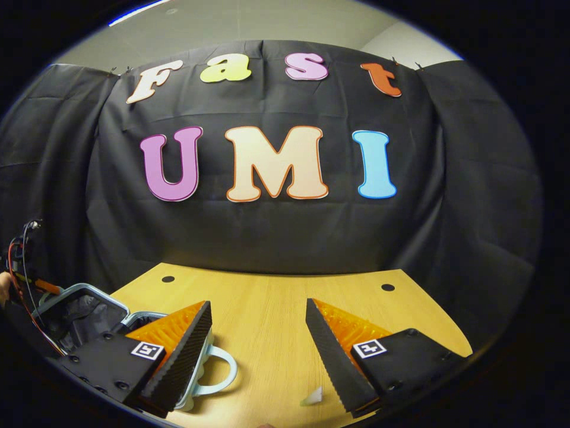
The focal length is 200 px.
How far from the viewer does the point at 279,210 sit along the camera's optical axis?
0.67 metres

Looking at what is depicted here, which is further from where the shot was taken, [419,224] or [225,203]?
[419,224]

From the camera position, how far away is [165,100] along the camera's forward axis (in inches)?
21.98

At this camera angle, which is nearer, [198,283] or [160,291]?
[160,291]

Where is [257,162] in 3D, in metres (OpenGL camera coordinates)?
(-0.092, 0.204, -0.635)

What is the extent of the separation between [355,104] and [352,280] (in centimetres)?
82.0

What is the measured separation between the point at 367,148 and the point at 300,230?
448 millimetres

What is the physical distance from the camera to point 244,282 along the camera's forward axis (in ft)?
2.16

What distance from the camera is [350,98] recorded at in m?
0.63

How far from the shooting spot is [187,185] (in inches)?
24.09

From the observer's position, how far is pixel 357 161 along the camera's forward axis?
660 mm

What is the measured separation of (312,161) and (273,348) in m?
0.66

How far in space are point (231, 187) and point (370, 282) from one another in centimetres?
68.2

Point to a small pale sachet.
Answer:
(312,396)

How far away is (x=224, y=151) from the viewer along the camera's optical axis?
0.61 meters

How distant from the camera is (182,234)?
25.97 inches

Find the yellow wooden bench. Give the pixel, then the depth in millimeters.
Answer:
(272, 320), 460 millimeters

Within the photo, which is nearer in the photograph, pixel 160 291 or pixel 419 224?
pixel 160 291

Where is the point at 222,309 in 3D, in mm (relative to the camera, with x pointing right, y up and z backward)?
(-182, -330, -487)
